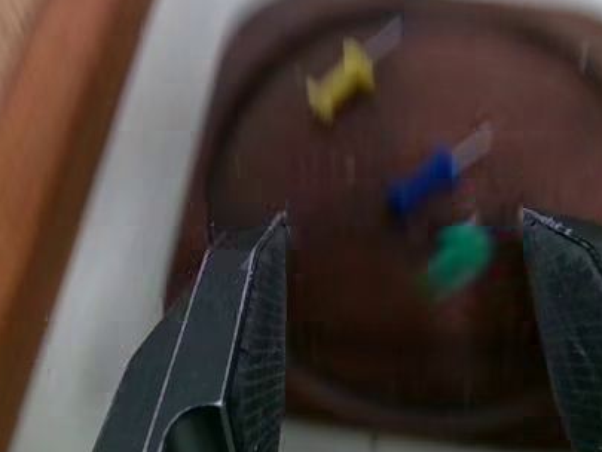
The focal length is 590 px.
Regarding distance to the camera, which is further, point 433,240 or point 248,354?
point 433,240

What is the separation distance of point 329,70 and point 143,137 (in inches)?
1.57

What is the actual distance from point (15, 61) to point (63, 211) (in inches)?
1.41

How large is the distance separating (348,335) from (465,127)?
1.80 inches

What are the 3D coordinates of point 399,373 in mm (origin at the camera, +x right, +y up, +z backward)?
(16, -24, -97)

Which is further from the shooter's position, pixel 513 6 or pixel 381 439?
pixel 513 6

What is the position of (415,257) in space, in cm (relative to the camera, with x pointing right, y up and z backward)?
(2.0, -0.6, -10.3)

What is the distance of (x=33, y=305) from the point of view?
105 mm

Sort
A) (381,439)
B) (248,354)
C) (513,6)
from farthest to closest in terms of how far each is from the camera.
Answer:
(513,6) > (381,439) > (248,354)

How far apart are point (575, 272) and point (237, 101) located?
70 mm

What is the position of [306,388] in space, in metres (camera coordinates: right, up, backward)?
(0.001, -0.027, -0.098)

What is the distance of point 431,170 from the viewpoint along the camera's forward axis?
10.8 cm

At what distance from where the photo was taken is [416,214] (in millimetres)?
105

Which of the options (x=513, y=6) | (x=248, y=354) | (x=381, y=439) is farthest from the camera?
(x=513, y=6)

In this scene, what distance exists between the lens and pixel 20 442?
0.100m

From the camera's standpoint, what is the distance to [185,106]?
12.1cm

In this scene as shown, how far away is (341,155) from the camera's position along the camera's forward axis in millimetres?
111

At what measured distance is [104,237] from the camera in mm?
112

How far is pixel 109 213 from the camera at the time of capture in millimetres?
113

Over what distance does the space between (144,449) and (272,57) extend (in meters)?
0.084

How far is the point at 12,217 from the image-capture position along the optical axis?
0.356ft

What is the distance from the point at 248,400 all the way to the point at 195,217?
5.1 centimetres
